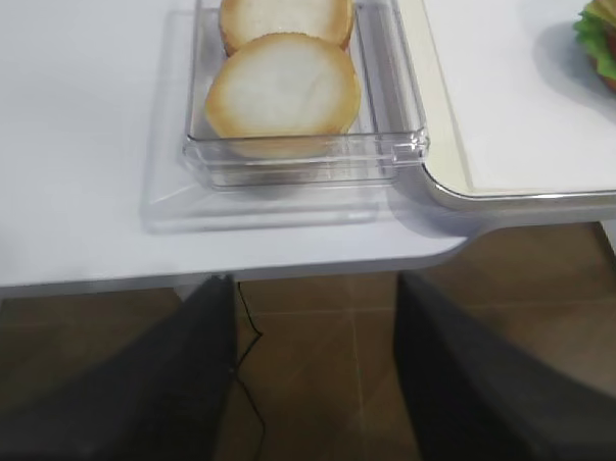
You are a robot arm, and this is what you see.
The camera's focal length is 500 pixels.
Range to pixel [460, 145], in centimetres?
Pixel [460, 145] lies at roughly 33.2 centimetres from the camera.

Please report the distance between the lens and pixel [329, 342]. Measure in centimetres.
In camera coordinates, pixel [329, 342] has a depth of 120.5 centimetres.

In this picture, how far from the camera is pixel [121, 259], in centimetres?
Along the camera's viewing axis, pixel [121, 259] is 29.0 centimetres out.

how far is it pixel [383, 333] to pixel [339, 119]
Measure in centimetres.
Taking depth into account, pixel [383, 333] and pixel [339, 119] are 98.4 centimetres apart.

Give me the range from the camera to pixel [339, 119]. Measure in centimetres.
In camera coordinates, pixel [339, 119] has a depth of 29.6 centimetres.

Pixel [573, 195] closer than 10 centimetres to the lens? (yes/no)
No.

